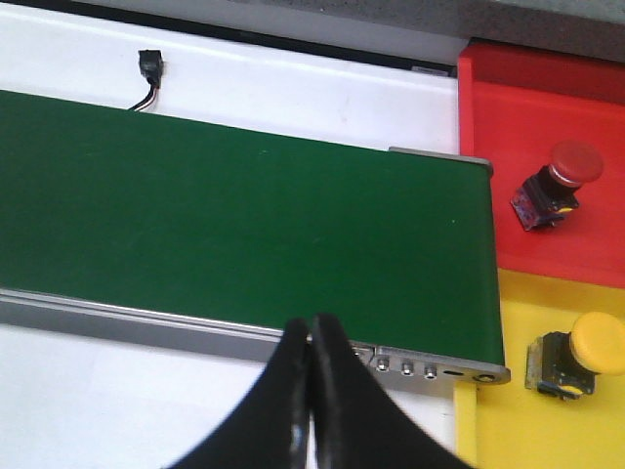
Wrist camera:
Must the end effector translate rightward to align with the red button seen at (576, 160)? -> Yes
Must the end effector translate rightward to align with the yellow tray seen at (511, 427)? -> Yes
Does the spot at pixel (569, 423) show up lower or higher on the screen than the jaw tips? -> Lower
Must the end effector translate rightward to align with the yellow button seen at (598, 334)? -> Yes
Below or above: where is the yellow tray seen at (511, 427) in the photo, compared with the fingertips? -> Below
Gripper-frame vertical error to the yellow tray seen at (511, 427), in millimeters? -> Down 173mm
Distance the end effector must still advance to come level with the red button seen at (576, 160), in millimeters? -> Around 254mm
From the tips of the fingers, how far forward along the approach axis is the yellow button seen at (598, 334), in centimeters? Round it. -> Around 15cm
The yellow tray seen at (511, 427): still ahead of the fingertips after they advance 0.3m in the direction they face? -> No
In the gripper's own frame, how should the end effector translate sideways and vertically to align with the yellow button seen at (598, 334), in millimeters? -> Right 166mm and down 91mm
